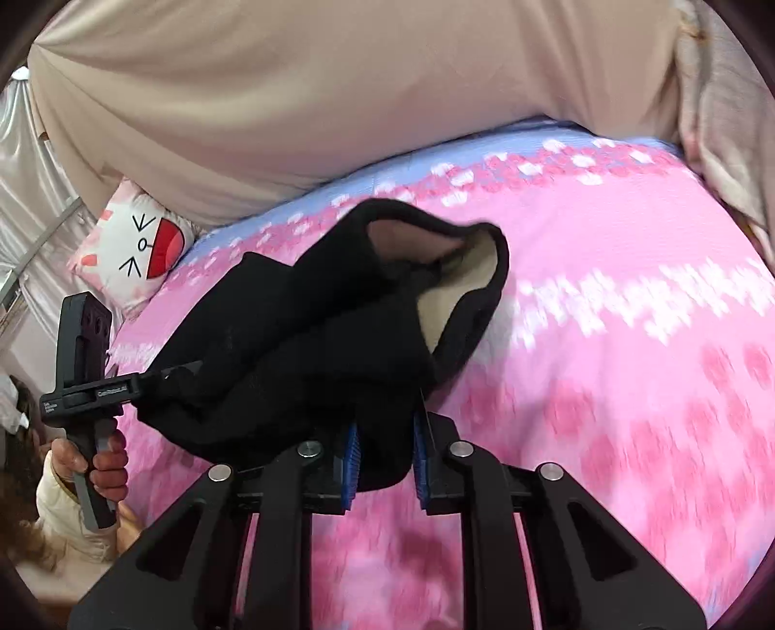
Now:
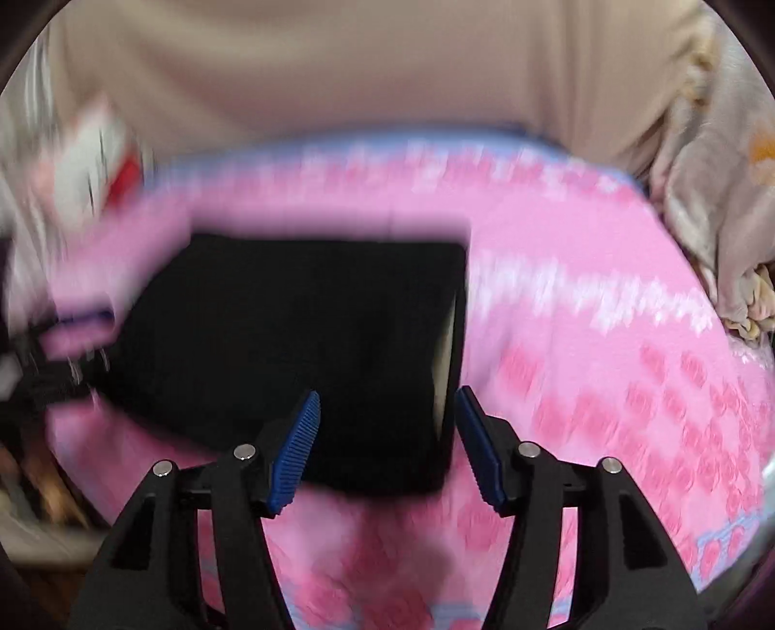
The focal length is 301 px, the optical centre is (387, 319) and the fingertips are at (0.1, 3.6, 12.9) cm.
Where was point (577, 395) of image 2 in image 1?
[633, 426]
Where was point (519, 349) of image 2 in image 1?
[567, 384]
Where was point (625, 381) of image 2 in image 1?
[685, 397]
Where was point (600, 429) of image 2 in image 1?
[655, 460]
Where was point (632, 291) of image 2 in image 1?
[686, 281]
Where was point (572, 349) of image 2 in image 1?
[626, 371]
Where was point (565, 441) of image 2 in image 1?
[620, 481]
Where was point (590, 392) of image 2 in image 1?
[647, 419]
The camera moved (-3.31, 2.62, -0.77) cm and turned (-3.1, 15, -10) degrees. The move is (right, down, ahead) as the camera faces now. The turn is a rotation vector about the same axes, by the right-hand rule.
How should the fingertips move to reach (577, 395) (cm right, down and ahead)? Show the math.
In image 1: (633, 426)
Lens distortion: too large to triangulate
Estimated depth ≈ 17.4 cm
Right of the camera ≈ 13.2 cm
Down from the camera ≈ 5.3 cm
Offset = (right, down, depth) - fingertips = (13.2, 5.3, 17.4) - (0.1, 3.6, 12.9) = (13.1, 1.7, 4.5) cm
Between the fingers? no
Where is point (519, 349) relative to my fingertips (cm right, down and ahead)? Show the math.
In image 1: (567, 384)
Lens distortion: too large to triangulate
Estimated depth ≈ 20.7 cm
Right of the camera ≈ 9.8 cm
Down from the camera ≈ 2.2 cm
Offset = (right, down, depth) - fingertips = (9.8, 2.2, 20.7) - (0.1, 3.6, 12.9) = (9.7, -1.4, 7.8) cm
Between the fingers? no
